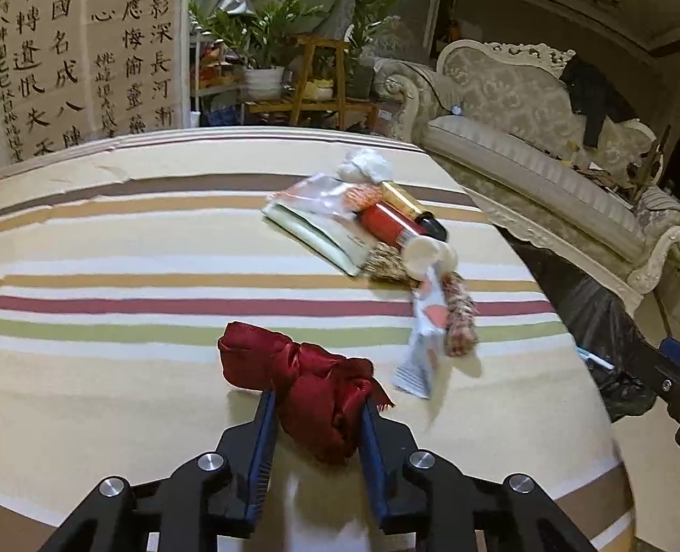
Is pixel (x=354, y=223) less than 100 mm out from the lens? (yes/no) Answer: no
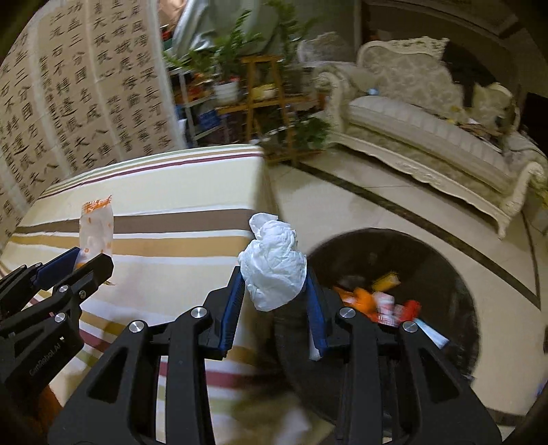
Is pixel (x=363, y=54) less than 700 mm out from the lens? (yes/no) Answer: no
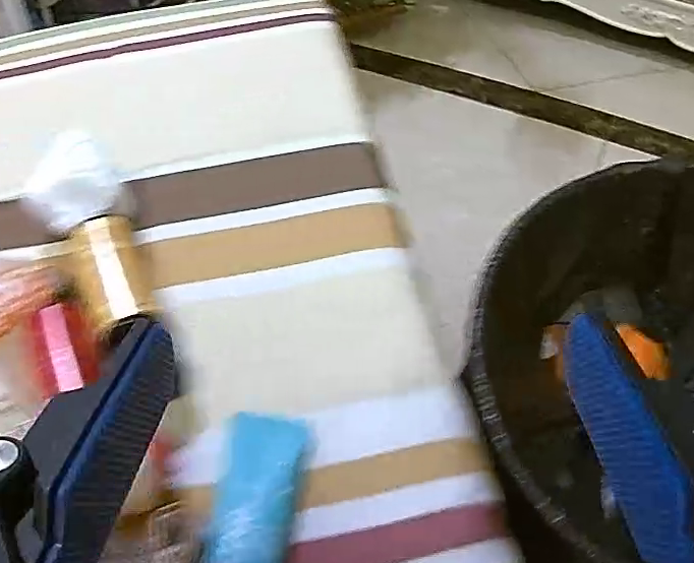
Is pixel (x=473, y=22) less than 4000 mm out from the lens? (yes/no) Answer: yes
